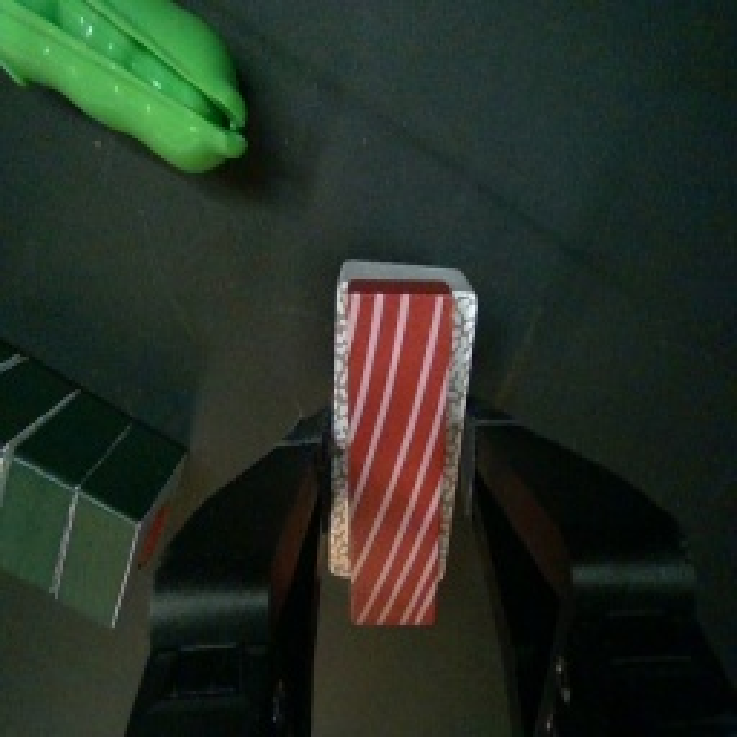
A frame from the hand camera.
Question: Let me know the depth of the spot at pixel (479, 283).
Answer: About 15.5 centimeters

Question: Quick one: depth of the spot at pixel (479, 162)?
Answer: About 14.6 centimeters

Question: What's the depth of the spot at pixel (369, 119) in this frame?
Answer: About 14.5 centimeters

